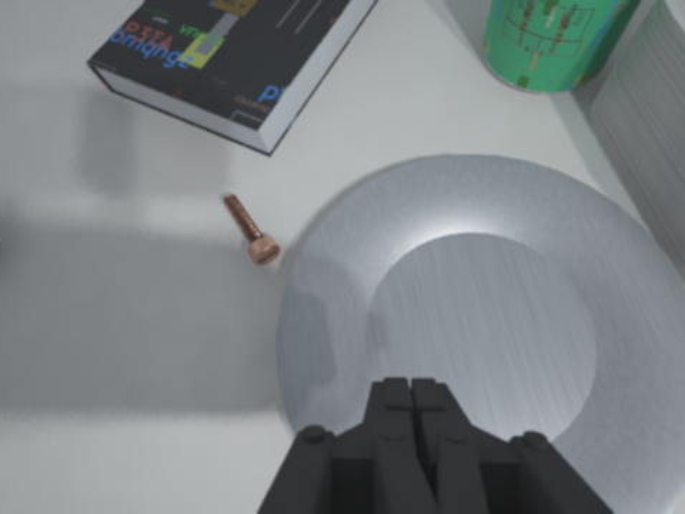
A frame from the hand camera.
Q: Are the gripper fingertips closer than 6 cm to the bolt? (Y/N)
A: N
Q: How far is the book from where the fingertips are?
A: About 22.3 cm
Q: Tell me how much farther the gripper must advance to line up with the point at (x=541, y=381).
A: About 6.8 cm
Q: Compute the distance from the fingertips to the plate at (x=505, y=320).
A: About 9.7 cm
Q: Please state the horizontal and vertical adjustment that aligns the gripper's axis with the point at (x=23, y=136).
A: 23.4 cm left and 10.8 cm up
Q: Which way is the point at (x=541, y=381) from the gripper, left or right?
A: Right
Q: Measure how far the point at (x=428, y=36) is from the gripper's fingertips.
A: About 24.8 cm
